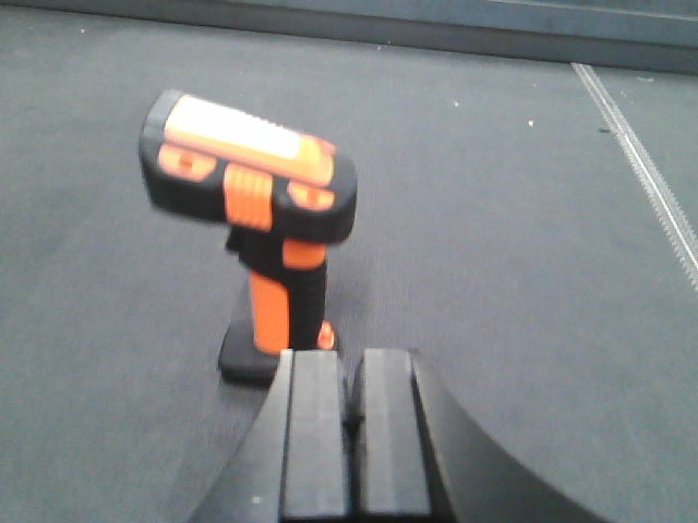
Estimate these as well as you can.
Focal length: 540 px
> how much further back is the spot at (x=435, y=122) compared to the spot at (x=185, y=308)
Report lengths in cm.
25.0cm
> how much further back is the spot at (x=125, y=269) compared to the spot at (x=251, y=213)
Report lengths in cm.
18.1cm
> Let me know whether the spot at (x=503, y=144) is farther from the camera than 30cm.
Yes
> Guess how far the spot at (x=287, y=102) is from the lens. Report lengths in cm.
67.3cm
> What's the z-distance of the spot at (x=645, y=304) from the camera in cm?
43.5cm
